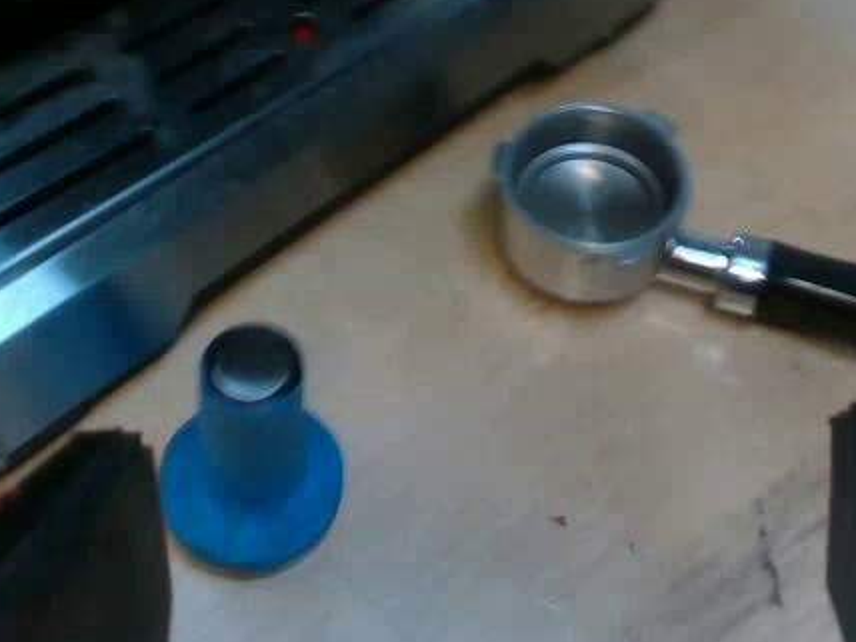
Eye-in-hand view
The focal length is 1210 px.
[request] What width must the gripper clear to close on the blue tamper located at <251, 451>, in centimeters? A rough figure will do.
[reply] about 5 centimeters
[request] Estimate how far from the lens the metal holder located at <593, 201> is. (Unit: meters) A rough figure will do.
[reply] about 0.40 meters
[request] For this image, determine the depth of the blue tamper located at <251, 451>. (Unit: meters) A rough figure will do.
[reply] about 0.30 meters
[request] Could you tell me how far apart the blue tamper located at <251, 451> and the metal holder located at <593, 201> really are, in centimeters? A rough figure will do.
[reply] about 15 centimeters
